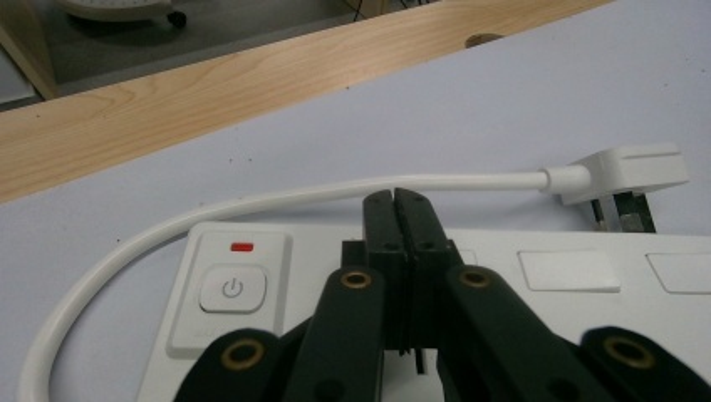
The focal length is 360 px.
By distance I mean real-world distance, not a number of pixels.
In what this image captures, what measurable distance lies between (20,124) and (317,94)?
169 mm

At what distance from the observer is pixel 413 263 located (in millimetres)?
75

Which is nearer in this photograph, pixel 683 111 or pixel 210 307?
pixel 210 307

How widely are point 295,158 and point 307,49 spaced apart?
0.436 feet

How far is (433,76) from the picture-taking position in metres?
0.217

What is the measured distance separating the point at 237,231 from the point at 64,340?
0.218ft

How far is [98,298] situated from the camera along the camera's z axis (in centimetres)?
12.5

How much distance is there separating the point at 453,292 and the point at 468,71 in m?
0.191

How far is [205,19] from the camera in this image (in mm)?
1481

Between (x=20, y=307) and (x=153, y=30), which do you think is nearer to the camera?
(x=20, y=307)

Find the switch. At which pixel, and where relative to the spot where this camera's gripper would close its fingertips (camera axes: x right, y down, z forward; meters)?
[232,287], offset (-0.045, 0.018, -0.010)

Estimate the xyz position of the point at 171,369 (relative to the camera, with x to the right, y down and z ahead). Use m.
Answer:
(-0.046, 0.042, 0.090)

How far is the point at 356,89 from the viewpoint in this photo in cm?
20.4

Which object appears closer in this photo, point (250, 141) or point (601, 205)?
point (601, 205)

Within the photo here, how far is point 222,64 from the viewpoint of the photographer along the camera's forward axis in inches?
9.79

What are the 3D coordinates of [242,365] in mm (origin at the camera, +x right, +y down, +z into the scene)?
(-16, 24, 53)

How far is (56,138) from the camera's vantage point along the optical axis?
0.198m

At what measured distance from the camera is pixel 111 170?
0.526 feet
